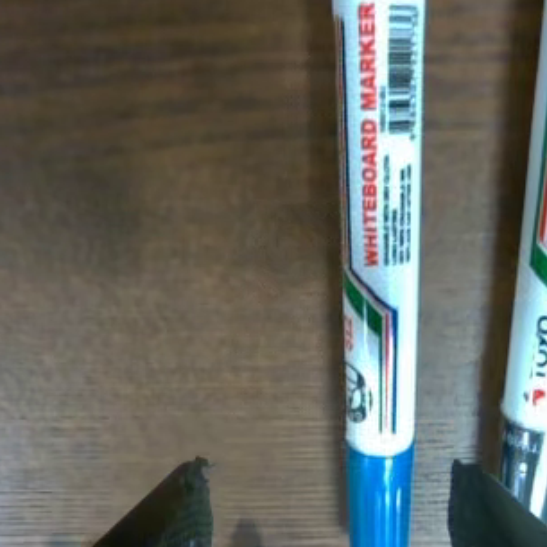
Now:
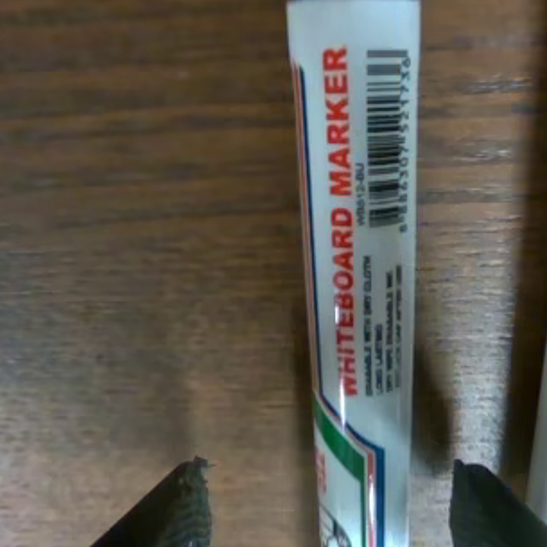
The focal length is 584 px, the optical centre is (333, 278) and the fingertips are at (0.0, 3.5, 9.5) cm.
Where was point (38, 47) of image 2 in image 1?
[147, 8]
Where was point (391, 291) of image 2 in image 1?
[404, 184]
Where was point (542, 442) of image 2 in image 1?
[518, 312]
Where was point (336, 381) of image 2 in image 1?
[361, 254]
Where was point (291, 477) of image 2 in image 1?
[322, 354]
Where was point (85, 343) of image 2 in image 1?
[165, 239]
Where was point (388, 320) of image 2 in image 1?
[401, 206]
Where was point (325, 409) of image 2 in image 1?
[352, 278]
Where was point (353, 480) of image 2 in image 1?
[373, 336]
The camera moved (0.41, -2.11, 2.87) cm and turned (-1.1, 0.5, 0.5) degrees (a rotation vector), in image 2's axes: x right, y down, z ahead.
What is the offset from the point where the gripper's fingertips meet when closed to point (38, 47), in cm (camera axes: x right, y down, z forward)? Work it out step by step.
In image 1: (147, 8)
Lens distortion: small
With the camera's turn undone = (147, 8) rotated by (1.1, -0.5, -0.5) degrees = (137, -5)
Parallax in x = 137 - 38 = 99 px
Pixels from centre = 137 - 333 = -196 px
Depth = (focal length * move right - pixels from centre * move ahead) / parallax = (584 * 0.41 - (-196) * 2.87) / 99 = (239.44 - (-562.52)) / 99 = 801.96 / 99 = 8.1 cm
Right of the camera = (x - centre x) * depth / focal length = (38 - 333) * 8.1 / 584 = -4.1 cm
Down from the camera = (y - centre y) * depth / focal length = (47 - 278) * 8.1 / 584 = -3.2 cm
Offset = (right, down, depth) - fingertips = (-4.1, -3.2, 8.1) - (0.0, 3.5, 9.5) = (-4.1, -6.7, -1.4) cm
Is that point where the fingertips would close? no
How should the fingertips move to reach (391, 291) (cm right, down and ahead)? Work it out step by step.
In image 1: (404, 184)
Lens distortion: small
With the camera's turn undone = (404, 184) rotated by (1.1, -0.5, -0.5) degrees = (398, 172)
Parallax in y = 172 - 291 = -119 px
Pixels from centre = 172 - 278 = -106 px
Depth = (focal length * move down - pixels from centre * move ahead) / parallax = (584 * (-2.11) - (-106) * 2.87) / (-119) = (-1232.24 - (-304.22)) / (-119) = -928.02 / (-119) = 7.8 cm
Right of the camera = (x - centre x) * depth / focal length = (391 - 333) * 7.8 / 584 = 0.8 cm
Down from the camera = (y - centre y) * depth / focal length = (291 - 278) * 7.8 / 584 = 0.2 cm
Offset = (right, down, depth) - fingertips = (0.8, 0.2, 7.8) - (0.0, 3.5, 9.5) = (0.8, -3.3, -1.7) cm
Is that point where the fingertips would close? no
